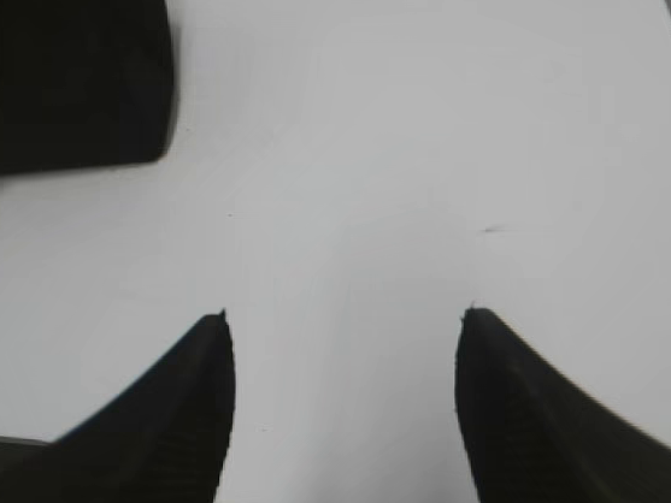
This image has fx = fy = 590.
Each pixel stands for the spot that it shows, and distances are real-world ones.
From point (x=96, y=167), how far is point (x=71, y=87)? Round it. ~7 cm
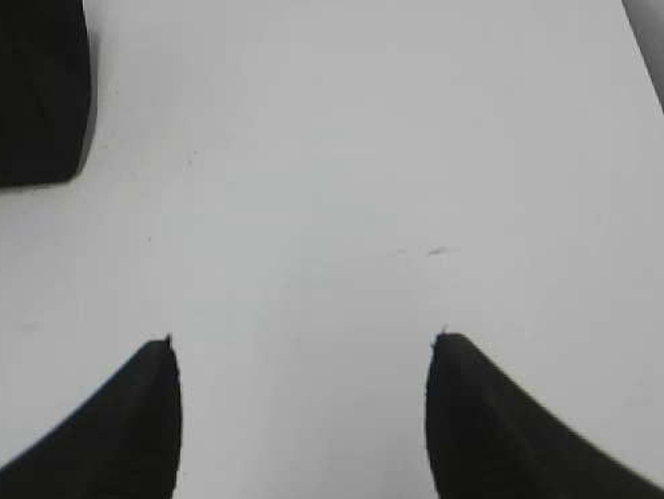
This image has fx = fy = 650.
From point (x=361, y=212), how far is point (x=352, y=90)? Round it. ~10 cm
